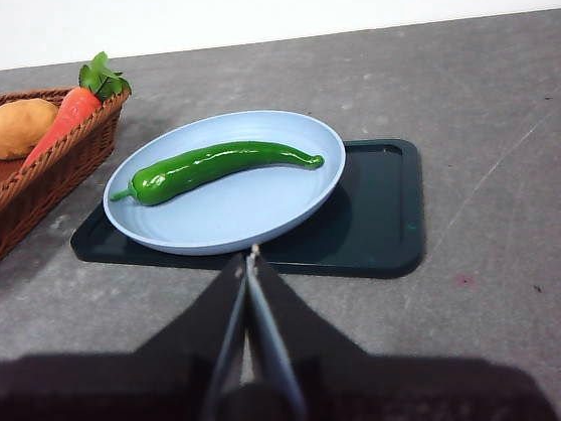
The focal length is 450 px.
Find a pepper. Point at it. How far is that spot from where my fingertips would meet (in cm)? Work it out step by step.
Where the fingertips would meet: at (250, 287), depth ≈ 12.3 cm
Pepper: at (180, 174), depth ≈ 37.9 cm
Ahead = object depth - fingertip depth = 37.9 - 12.3 = 25.6 cm
Right of the fingertips ≈ -5.7 cm
Down from the fingertips ≈ -3.3 cm
Straight-line distance = √(ahead² + right² + down²) = √(25.6² + (-5.7)² + (-3.3)²) = 26.4 cm
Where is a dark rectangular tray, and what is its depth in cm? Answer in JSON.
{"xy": [365, 233], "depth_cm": 31.1}
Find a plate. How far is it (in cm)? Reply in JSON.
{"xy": [242, 209], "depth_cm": 35.8}
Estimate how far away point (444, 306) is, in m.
0.254
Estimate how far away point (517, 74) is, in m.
0.477
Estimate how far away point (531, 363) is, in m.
0.218
